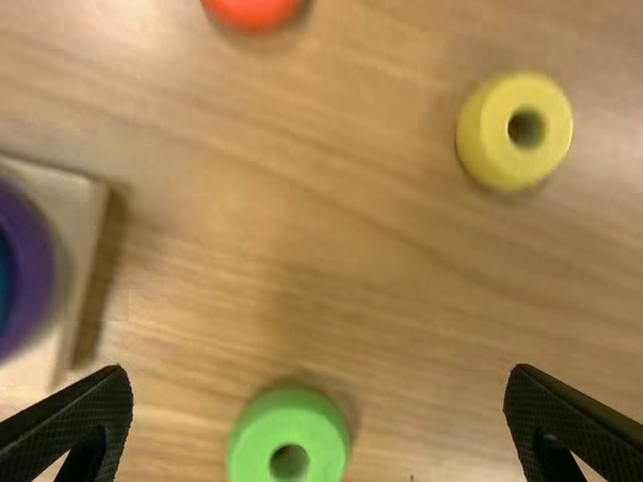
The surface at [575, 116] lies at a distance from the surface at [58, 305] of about 24 cm.
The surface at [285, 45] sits 16 cm from the camera.
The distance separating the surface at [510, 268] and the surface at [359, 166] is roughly 9 cm.
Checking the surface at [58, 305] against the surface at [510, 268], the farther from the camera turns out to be the surface at [510, 268].
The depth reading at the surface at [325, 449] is 16 cm.
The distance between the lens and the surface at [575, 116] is 19 cm.
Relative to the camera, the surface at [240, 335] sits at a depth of 17 cm.
